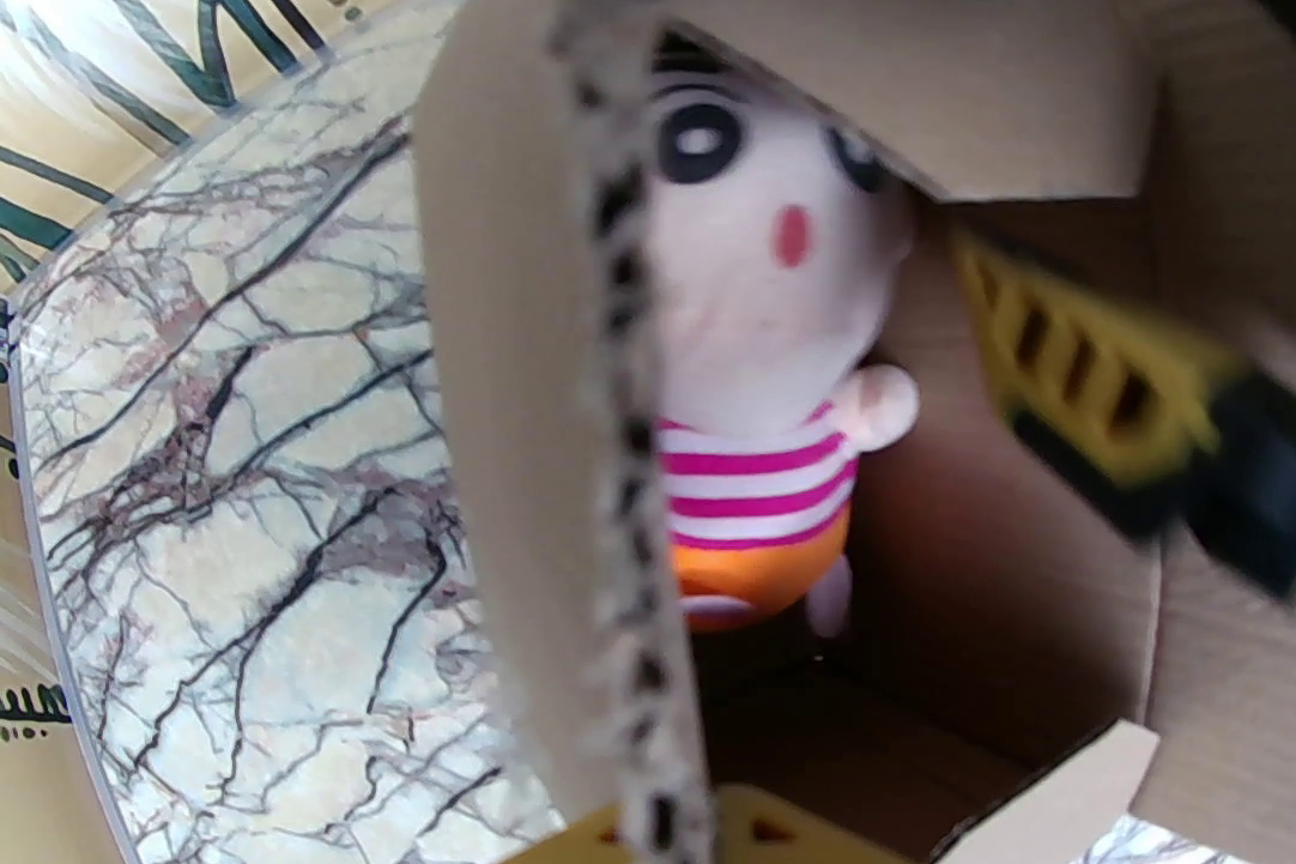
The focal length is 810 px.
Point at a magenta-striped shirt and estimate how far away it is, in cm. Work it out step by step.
Pixel: (774, 488)
Opposite edges: (756, 438), (768, 547)
Span in pixels = sqrt((768 - 756)**2 + (547 - 438)**2) = 110 px
Actual span ~ 3.1 cm
Depth = focal length * actual span / span in pixels = 810 * 3.1 / 110 = 22.8 cm
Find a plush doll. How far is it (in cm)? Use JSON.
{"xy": [780, 228], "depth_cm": 18.0}
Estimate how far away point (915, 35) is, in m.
0.105
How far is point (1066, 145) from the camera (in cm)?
11.7
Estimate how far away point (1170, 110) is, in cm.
13.3
